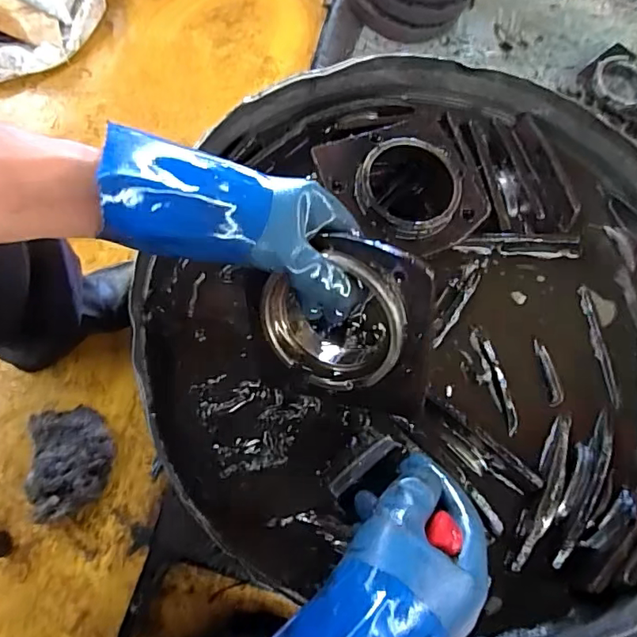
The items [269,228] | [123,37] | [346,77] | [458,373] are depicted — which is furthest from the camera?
[123,37]

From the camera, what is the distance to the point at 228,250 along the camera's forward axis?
0.38 m

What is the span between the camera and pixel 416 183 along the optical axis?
2.011ft

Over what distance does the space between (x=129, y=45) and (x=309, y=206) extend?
3.178 feet

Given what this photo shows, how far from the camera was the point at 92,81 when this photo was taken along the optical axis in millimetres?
1105

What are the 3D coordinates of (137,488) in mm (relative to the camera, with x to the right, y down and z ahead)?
(-286, 265, 808)

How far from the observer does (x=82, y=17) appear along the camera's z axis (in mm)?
1079

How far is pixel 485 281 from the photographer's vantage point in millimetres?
581

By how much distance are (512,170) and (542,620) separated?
0.46 metres

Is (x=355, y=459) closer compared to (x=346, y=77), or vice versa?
(x=355, y=459)

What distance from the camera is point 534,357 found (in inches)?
21.93

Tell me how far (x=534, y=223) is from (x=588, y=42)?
82.4cm

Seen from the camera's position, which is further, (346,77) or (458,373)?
(346,77)

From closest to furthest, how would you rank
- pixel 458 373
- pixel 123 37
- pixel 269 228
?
pixel 269 228, pixel 458 373, pixel 123 37

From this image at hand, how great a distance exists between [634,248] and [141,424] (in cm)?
73.5

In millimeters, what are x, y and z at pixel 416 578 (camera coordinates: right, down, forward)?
(50, 135, 278)

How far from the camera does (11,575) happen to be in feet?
2.47

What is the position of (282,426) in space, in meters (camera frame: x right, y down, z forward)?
(-0.037, 0.102, 0.497)

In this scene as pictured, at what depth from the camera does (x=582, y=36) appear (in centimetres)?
118.0

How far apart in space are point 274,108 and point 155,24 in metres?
0.74

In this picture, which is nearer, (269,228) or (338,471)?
(269,228)

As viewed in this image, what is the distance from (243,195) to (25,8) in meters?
0.99

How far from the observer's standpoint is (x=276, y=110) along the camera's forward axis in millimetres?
602
